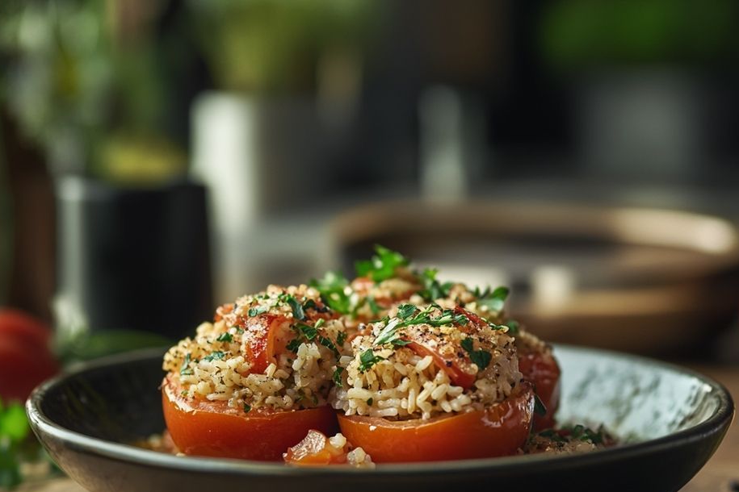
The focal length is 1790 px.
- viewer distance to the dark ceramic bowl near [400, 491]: 22 inches
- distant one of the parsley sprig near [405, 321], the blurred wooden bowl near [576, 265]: the blurred wooden bowl
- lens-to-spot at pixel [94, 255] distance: 36 inches
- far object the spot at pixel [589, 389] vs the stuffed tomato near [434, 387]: the spot at pixel [589, 389]
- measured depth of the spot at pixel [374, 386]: 23 inches
